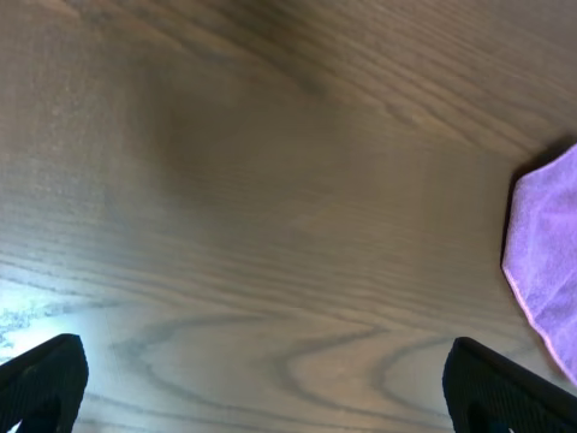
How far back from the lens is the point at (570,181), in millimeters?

Depth: 428 mm.

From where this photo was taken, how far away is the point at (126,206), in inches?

Roughly 10.2 in.

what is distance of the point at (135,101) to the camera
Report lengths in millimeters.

Roughly 259 mm.

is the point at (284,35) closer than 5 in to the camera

no

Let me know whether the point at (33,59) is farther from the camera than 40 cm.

no

